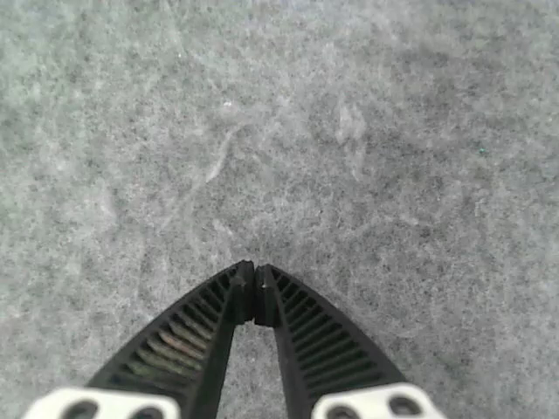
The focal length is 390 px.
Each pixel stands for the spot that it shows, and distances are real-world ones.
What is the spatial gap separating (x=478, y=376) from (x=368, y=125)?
0.323 ft

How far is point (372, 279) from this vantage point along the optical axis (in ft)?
0.46

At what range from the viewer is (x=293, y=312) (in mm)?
106

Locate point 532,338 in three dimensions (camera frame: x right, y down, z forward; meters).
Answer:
(0.088, 0.046, 0.142)

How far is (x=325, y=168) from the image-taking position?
14.6 cm

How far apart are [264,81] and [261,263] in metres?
0.07

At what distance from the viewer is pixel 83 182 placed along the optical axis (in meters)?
0.14

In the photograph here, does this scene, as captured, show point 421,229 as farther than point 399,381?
Yes

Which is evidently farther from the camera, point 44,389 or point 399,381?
point 44,389

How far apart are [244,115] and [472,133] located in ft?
0.29

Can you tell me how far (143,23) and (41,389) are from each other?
0.14 meters

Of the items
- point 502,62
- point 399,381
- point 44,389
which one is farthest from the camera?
point 502,62

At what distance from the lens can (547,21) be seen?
0.16 meters

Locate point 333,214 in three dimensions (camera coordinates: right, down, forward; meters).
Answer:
(0.016, 0.002, 0.144)

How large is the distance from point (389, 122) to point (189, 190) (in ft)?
0.26

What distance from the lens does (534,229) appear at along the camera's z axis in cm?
14.8

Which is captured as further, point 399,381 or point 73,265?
point 73,265

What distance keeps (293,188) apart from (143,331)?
7.3 cm

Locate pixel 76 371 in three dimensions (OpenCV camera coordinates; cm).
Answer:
(-7.0, 5.4, 13.1)

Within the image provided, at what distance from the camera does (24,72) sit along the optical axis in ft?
0.47

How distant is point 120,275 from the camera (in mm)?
135

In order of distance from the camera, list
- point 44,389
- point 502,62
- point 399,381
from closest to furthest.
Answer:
point 399,381
point 44,389
point 502,62

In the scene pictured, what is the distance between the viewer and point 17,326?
13.1 centimetres
